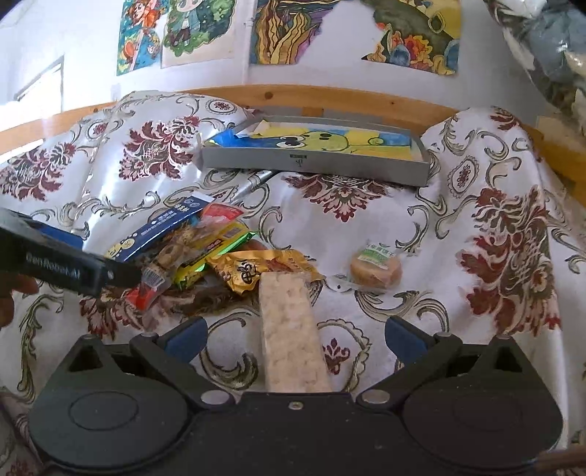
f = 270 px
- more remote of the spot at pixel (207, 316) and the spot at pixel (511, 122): The spot at pixel (511, 122).
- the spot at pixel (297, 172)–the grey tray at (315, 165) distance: 3.4 cm.
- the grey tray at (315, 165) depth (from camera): 37.1 cm.
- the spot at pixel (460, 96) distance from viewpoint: 50.5 cm.
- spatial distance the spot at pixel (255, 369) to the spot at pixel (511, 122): 49.9 cm.
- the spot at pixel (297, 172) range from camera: 39.3 cm.
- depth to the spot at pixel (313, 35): 52.8 cm.
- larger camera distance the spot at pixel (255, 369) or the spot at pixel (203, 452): The spot at pixel (255, 369).
